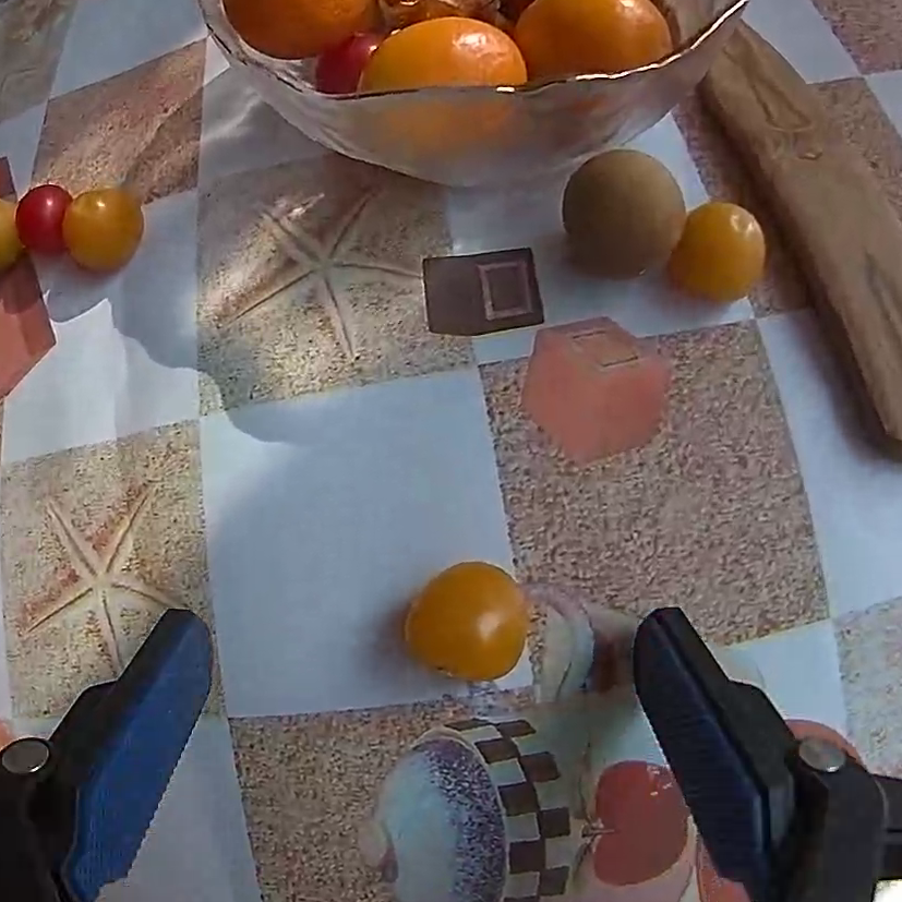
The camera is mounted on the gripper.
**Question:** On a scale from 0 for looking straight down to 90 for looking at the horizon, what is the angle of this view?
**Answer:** 15°

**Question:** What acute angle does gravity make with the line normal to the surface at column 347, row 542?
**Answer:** 0°

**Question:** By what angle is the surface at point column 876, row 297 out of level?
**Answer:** 2°

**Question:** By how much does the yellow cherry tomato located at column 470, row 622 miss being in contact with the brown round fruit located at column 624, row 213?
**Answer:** 0.06 m

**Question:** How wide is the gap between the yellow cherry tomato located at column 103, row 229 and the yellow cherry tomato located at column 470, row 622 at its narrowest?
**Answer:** 0.11 m

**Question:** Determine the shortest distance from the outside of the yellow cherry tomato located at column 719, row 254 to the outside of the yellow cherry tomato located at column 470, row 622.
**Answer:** 0.07 m

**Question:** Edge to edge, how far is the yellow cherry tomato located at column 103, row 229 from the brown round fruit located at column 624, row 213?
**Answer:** 0.11 m

